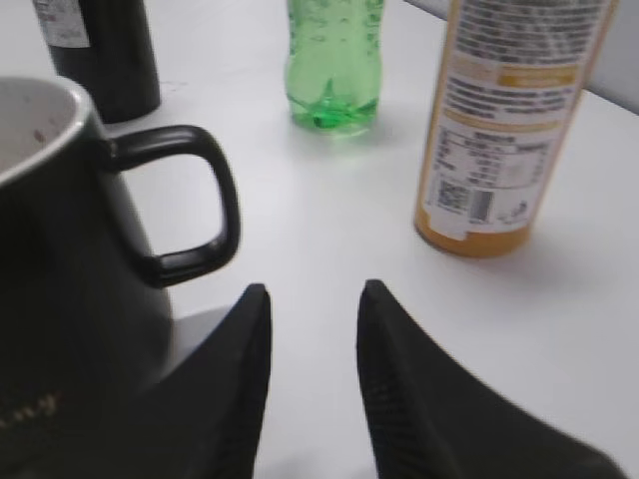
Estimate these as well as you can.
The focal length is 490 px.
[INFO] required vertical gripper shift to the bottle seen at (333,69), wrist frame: up 3.7 cm
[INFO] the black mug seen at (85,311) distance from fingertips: 6.0 cm
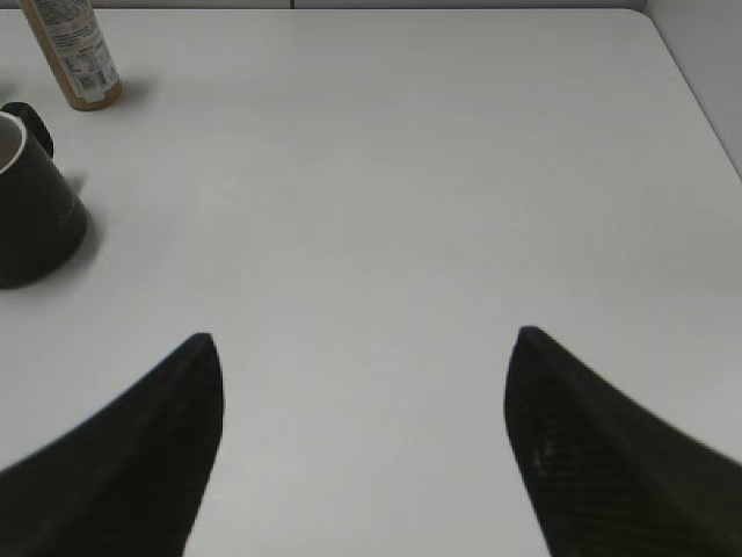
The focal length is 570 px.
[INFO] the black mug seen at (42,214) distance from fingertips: 33.6 cm
